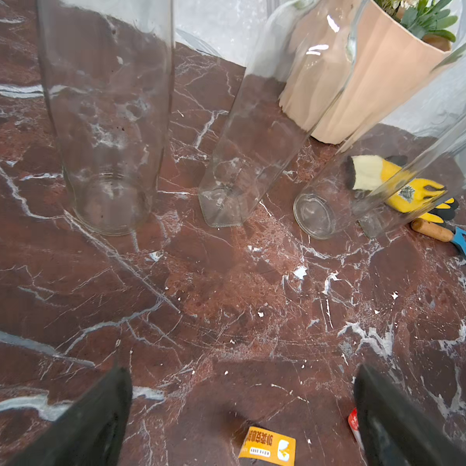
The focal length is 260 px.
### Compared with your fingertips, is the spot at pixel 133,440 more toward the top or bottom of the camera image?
bottom

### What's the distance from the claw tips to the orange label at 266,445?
0.181 m

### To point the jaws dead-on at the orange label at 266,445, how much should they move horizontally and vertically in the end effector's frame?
right by 0.023 m, then down by 0.169 m

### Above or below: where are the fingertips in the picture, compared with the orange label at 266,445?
above

